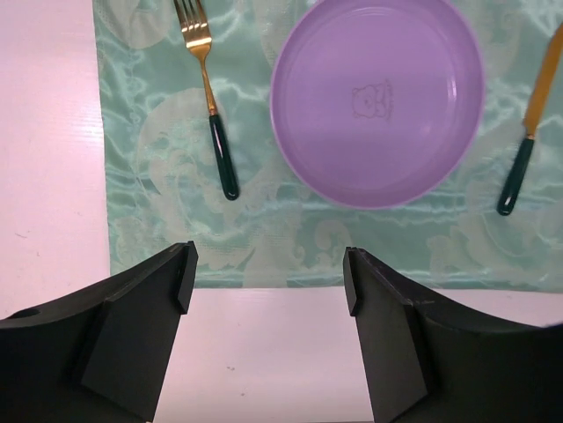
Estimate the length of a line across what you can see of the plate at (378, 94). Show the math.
Actual size ≈ 20.0 cm
Edges: (270, 104), (483, 104)
Size in the image = 483 - 270 = 213 px
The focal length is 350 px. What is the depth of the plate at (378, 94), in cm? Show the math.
Distance = focal length * actual size / size in the image = 350 * 20.0 / 213 = 32.9 cm
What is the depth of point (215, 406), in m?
0.421
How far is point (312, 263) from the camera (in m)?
0.361
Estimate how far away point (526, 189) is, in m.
0.363
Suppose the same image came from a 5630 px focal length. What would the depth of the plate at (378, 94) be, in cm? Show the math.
Distance = focal length * actual size / size in the image = 5630 * 20.0 / 213 = 528.6 cm
